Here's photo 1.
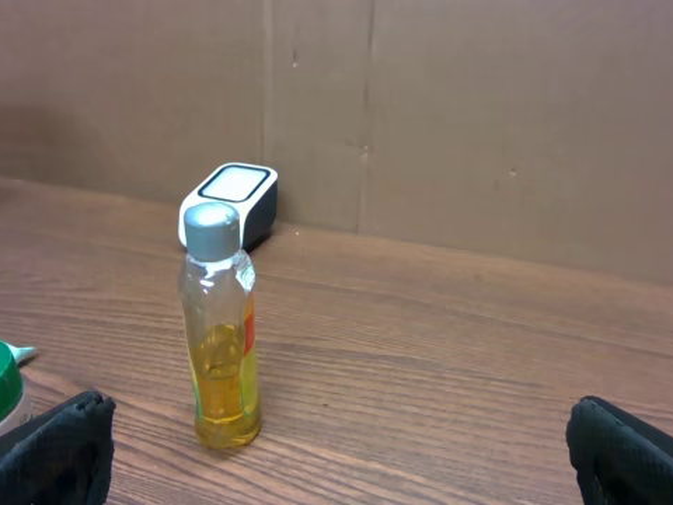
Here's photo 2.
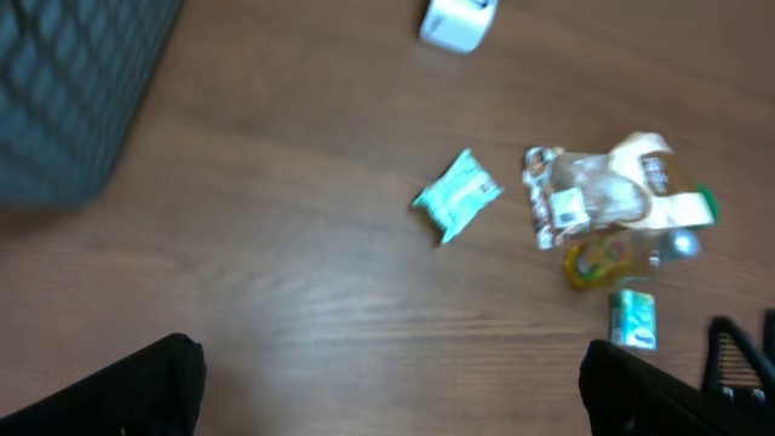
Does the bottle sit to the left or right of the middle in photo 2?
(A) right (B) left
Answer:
A
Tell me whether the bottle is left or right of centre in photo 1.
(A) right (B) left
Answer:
B
